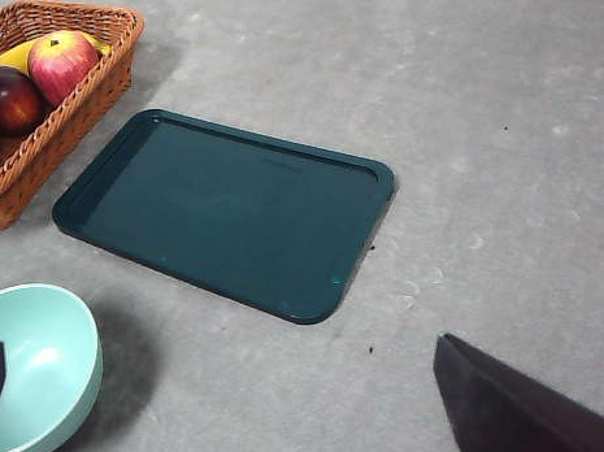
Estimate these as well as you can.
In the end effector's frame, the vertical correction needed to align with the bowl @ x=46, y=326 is 15.8 centimeters down.
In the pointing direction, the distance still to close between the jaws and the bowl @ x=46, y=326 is 26.3 centimeters.
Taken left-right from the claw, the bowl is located 12.6 centimeters to the left.
